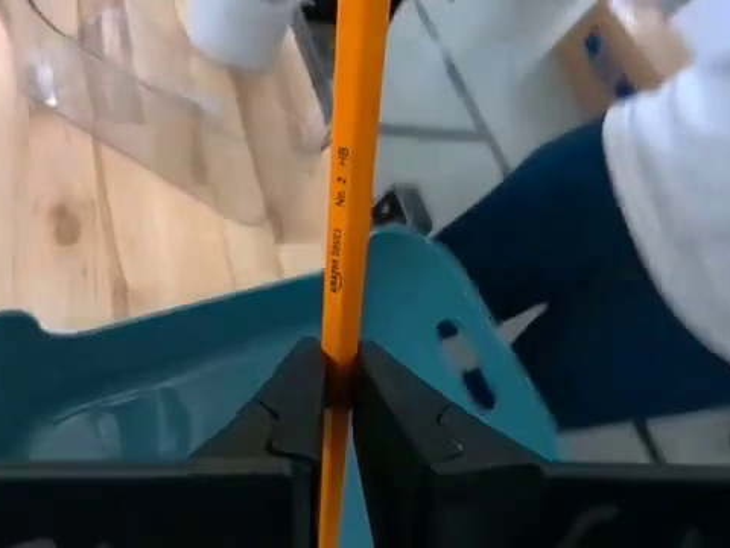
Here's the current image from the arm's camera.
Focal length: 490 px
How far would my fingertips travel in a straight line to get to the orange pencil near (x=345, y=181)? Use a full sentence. The orange pencil near (x=345, y=181) sits 4.5 centimeters from the gripper's fingertips.
